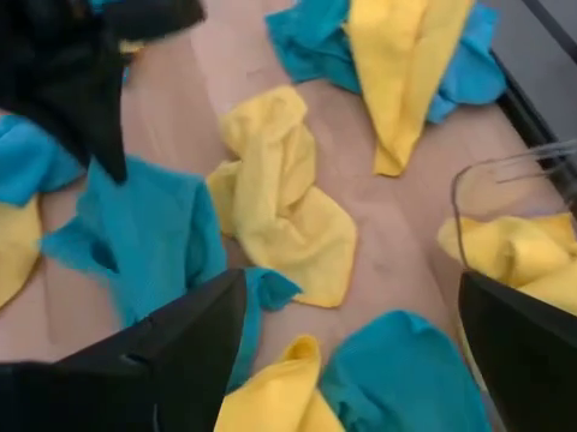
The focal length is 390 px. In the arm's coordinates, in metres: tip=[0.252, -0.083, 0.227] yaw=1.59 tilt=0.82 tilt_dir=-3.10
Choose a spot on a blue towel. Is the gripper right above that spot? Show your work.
Blue towel: at (1, 162)
Where the gripper would land: (341, 365)
Error right in the image ≈ -0.309 m
Error up in the image ≈ 0.167 m
Image right, in the arm's axes = (cos(yaw), sin(yaw)) = (cos(1.59), sin(1.59)) = (-0.019, 1.000)
Image up, in the arm's axes = (-sin(yaw), cos(yaw)) = (-1.000, -0.019)
Move = error right · image right + error up · image up = -0.309 · (-0.019, 1.000) + 0.167 · (-1.000, -0.019) = (-0.161, -0.312) m
Target = tip + move = (0.252, -0.083) + (-0.161, -0.312) = (0.091, -0.395) m
Length of the move = √((-0.161)² + (-0.312)²) = 0.351 m
Lined up (within 0.02 m)? 0.351 ≥ 0.02, so no
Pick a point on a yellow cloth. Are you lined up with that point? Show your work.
Yellow cloth: at (292, 228)
Where the gripper would land: (341, 365)
Error right in the image ≈ -0.043 m
Error up in the image ≈ 0.115 m
Image right, in the arm's axes = (cos(yaw), sin(yaw)) = (cos(1.59), sin(1.59)) = (-0.019, 1.000)
Image up, in the arm's axes = (-sin(yaw), cos(yaw)) = (-1.000, -0.019)
Move = error right · image right + error up · image up = -0.043 · (-0.019, 1.000) + 0.115 · (-1.000, -0.019) = (-0.114, -0.045) m
Target = tip + move = (0.252, -0.083) + (-0.114, -0.045) = (0.138, -0.128) m
Length of the move = √((-0.114)² + (-0.045)²) = 0.123 m
Lined up (within 0.02 m)? 0.123 ≥ 0.02, so no
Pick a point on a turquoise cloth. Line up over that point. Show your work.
Turquoise cloth: at (397, 385)
Where the gripper would land: (341, 365)
Error right in the image ≈ 0.043 m
Error up in the image ≈ -0.015 m
Image right, in the arm's axes = (cos(yaw), sin(yaw)) = (cos(1.59), sin(1.59)) = (-0.019, 1.000)
Image up, in the arm's axes = (-sin(yaw), cos(yaw)) = (-1.000, -0.019)
Move = error right · image right + error up · image up = 0.043 · (-0.019, 1.000) + (-0.015) · (-1.000, -0.019) = (0.014, 0.043) m
Target = tip + move = (0.252, -0.083) + (0.014, 0.043) = (0.266, -0.040) m
Length of the move = √(0.014² + 0.043²) = 0.045 m
Lined up before moving (within 0.02 m)? 0.045 ≥ 0.02, so no
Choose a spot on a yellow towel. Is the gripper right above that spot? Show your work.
Yellow towel: at (403, 31)
Where the gripper would land: (341, 365)
Error right in the image ≈ 0.064 m
Error up in the image ≈ 0.305 m
Image right, in the arm's axes = (cos(yaw), sin(yaw)) = (cos(1.59), sin(1.59)) = (-0.019, 1.000)
Image up, in the arm's axes = (-sin(yaw), cos(yaw)) = (-1.000, -0.019)
Move = error right · image right + error up · image up = 0.064 · (-0.019, 1.000) + 0.305 · (-1.000, -0.019) = (-0.306, 0.058) m
Target = tip + move = (0.252, -0.083) + (-0.306, 0.058) = (-0.054, -0.025) m
Length of the move = √((-0.306)² + 0.058²) = 0.311 m
Lined up (within 0.02 m)? 0.311 ≥ 0.02, so no
